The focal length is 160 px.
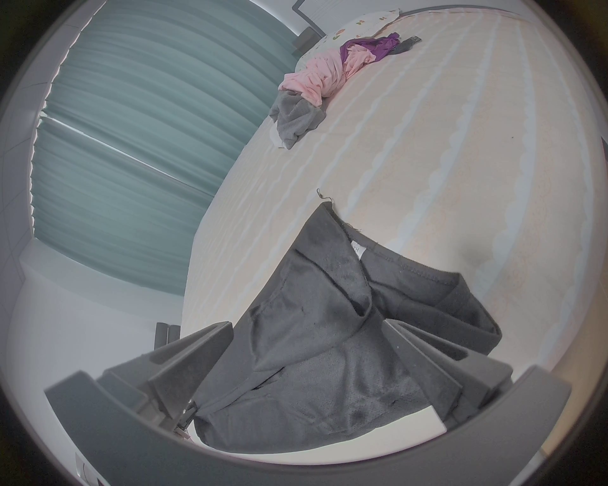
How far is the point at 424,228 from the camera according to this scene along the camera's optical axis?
0.12 metres

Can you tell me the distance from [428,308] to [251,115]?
1.67 m

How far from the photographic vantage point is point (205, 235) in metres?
0.86

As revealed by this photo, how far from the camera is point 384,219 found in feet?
0.50

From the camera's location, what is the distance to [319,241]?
0.19 m

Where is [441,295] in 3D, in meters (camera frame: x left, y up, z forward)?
(-0.098, -0.037, 0.093)

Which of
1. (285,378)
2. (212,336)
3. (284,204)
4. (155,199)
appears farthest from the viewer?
(155,199)

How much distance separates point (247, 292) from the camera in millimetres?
287

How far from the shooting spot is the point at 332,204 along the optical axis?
0.21 meters

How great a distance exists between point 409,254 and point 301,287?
0.383ft

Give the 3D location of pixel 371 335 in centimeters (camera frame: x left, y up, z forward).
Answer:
(-5.2, -7.0, 11.0)

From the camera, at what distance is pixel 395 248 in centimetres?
13.6

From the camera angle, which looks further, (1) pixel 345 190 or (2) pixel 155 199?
(2) pixel 155 199

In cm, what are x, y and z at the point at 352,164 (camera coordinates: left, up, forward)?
(-6.6, 10.8, 20.7)

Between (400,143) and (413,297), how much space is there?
6.81 inches

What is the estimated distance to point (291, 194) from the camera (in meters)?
0.29

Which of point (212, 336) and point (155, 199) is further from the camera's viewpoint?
point (155, 199)

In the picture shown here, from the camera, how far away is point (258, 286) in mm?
268

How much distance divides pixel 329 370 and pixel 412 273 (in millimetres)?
108

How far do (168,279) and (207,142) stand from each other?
72.02 inches

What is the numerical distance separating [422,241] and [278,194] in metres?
0.28

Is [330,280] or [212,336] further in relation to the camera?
[330,280]

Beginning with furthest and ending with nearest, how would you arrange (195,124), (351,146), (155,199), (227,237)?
(155,199) > (195,124) > (227,237) > (351,146)
